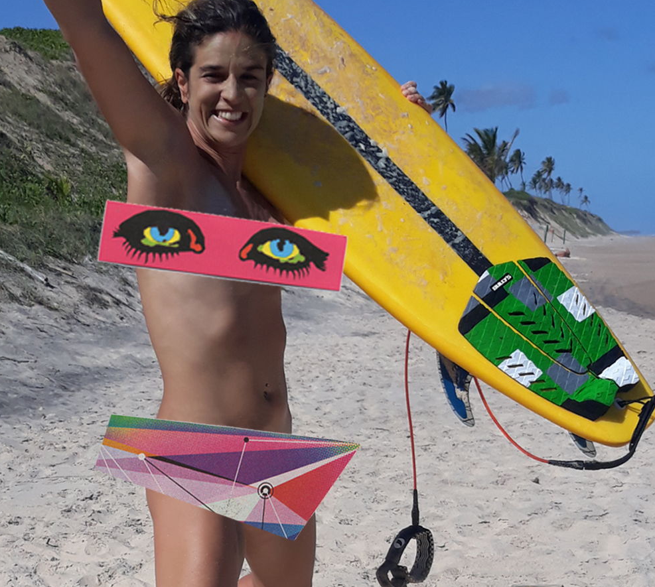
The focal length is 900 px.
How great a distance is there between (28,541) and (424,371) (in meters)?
5.34

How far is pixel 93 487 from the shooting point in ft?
15.5

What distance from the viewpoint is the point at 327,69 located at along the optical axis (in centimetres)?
268

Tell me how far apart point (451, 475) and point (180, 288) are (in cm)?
382

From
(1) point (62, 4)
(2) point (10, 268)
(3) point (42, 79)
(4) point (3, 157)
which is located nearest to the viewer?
(1) point (62, 4)

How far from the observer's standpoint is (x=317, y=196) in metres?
2.38

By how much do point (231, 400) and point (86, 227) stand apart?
377 inches

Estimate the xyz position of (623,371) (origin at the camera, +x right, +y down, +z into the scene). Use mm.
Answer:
(877, 237, 2756)

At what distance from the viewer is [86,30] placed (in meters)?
1.60

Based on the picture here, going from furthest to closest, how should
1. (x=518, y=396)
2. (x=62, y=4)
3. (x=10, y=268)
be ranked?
(x=10, y=268) > (x=518, y=396) > (x=62, y=4)

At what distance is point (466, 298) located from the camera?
8.73 feet

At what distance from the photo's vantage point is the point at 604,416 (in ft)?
8.79

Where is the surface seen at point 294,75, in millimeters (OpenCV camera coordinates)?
(-97, -615, 2616)

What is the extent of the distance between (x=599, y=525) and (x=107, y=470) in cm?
344

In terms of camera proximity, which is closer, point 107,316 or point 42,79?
point 107,316

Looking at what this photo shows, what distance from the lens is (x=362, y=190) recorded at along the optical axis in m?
2.55

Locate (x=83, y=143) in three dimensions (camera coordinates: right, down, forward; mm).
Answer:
(-4968, -3042, 18247)

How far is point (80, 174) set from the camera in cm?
1597

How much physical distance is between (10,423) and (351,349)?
4.27 m

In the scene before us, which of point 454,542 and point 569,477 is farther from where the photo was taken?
point 569,477

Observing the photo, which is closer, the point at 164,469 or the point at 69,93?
the point at 164,469

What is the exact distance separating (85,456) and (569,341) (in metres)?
3.47

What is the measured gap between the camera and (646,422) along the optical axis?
8.67 feet
